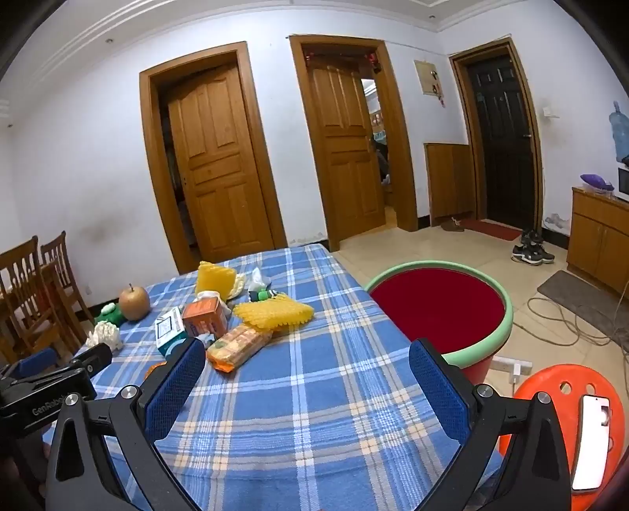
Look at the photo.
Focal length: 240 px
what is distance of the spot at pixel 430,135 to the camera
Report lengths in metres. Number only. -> 2.00
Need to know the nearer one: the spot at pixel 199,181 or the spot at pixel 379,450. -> spot at pixel 379,450
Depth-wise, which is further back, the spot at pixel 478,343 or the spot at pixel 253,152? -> spot at pixel 253,152
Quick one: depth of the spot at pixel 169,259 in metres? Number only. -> 1.83
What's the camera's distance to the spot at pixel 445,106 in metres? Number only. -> 1.89
